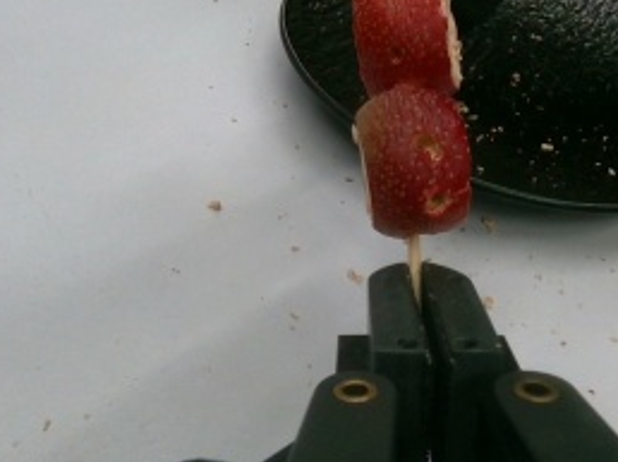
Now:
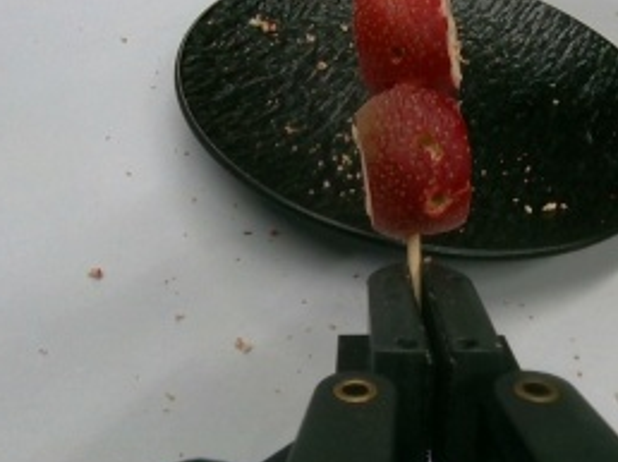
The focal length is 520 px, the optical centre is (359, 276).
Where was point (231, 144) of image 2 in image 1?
[340, 95]
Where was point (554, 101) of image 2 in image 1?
out of view
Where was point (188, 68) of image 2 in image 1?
[291, 24]
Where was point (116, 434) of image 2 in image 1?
[249, 344]
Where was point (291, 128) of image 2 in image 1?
hidden
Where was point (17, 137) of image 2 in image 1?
[128, 81]
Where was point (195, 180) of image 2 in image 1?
[295, 130]
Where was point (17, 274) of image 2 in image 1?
[144, 201]
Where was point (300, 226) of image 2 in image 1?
hidden
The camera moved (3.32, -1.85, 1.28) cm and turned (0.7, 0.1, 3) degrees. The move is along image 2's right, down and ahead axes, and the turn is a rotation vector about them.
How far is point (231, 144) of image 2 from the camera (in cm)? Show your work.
Match in image 1: (340, 95)
Lens distortion: small
Corrected for the turn = (340, 95) rotated by (-0.7, -0.1, -3) degrees = (330, 103)
Disparity in x = 330 - 231 = 99 px
Pixels from centre = 330 - 359 = -29 px
Depth = (focal length · move right - pixels from centre · move ahead) / disparity = (520 · 3.32 - (-29) · 1.28) / 99 = (1726.4 - (-37.12)) / 99 = 1763.52 / 99 = 17.8 cm
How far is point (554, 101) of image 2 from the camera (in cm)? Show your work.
Match in image 1: out of view, so can't triangulate
Depth by eye ≈ 24.0 cm
